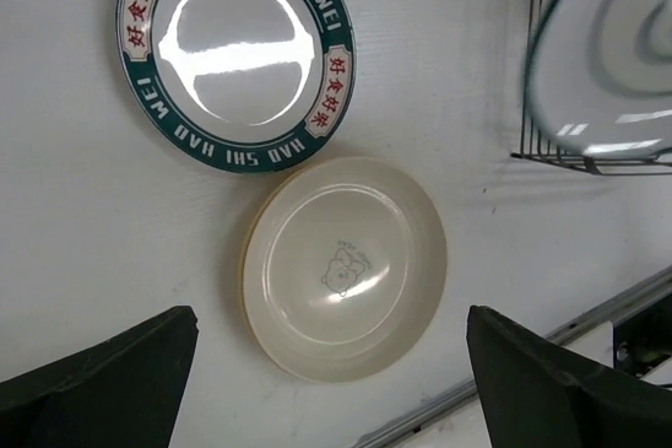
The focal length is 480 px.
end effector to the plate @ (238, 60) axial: 26.0 cm
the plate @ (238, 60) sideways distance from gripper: left 7.4 cm
